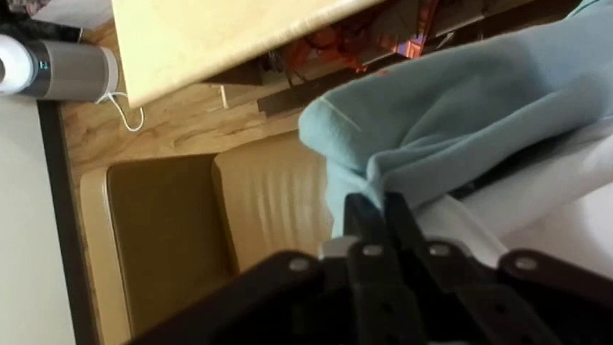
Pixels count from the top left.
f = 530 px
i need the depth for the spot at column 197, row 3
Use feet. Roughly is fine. 4
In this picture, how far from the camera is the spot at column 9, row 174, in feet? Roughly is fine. 7
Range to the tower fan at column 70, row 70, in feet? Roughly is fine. 7
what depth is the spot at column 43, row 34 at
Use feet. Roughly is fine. 7
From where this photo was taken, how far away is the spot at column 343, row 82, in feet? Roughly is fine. 4
